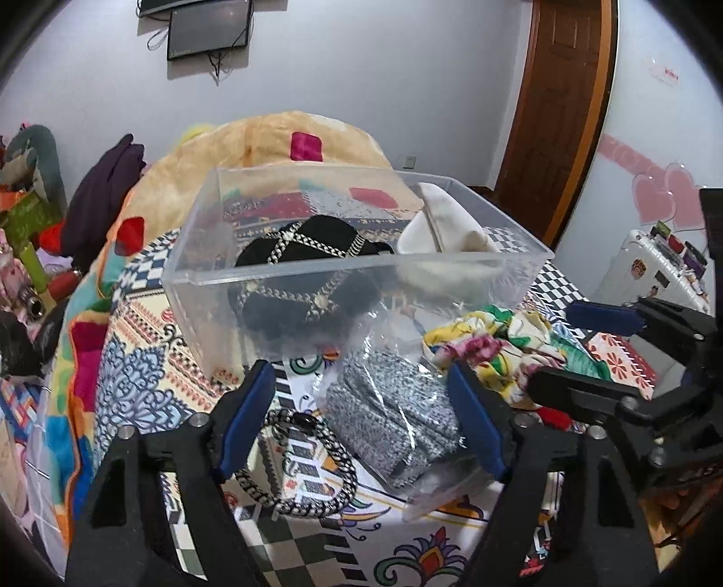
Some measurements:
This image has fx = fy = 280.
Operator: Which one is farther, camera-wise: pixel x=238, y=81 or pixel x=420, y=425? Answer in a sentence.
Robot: That's pixel x=238, y=81.
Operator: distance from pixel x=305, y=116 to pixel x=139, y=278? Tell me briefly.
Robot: Close to 0.648 m.
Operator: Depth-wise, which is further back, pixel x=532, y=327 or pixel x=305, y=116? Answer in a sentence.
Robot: Pixel x=305, y=116, it's more distant.
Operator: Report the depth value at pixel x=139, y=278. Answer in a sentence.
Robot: Its depth is about 0.195 m.
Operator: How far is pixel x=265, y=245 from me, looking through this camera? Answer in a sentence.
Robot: Its depth is about 0.190 m.
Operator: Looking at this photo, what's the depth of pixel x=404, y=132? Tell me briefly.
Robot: 1.546 m or so.
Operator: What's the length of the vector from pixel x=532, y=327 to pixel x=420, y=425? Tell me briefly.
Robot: About 0.087 m.
